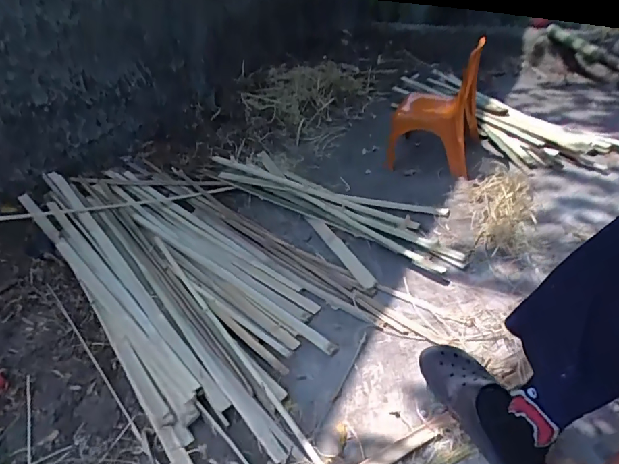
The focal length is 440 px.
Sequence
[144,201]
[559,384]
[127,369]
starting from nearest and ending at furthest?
[559,384] < [127,369] < [144,201]

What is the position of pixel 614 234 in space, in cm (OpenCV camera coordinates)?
(45.5, 0.4, 65.5)

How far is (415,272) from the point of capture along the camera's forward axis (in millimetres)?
1210

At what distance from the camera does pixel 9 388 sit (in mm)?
1009

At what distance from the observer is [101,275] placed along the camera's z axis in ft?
4.086

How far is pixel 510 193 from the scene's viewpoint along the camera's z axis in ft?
4.716

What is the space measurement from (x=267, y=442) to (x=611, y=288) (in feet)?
2.212

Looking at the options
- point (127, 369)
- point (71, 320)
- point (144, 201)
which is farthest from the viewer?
point (144, 201)

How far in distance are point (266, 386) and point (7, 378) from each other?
61.5cm

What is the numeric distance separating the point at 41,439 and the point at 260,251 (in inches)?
27.88

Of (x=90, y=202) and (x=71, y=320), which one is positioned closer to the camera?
(x=71, y=320)

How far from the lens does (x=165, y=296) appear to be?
1.160 meters

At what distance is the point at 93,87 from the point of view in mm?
1900

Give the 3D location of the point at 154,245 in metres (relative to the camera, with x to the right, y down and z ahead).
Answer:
(-0.471, 0.040, 1.332)

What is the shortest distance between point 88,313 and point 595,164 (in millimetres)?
1781

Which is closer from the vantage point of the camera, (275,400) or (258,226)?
(275,400)

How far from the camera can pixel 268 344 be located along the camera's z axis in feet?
3.448

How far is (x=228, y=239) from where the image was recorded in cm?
140.7

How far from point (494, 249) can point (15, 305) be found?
1.319 metres

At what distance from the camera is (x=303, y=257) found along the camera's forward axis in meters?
1.332

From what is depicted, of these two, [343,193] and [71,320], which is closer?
[71,320]

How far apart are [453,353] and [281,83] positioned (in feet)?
6.030

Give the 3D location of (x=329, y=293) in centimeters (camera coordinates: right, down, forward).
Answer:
(5.3, 16.7, 119.0)
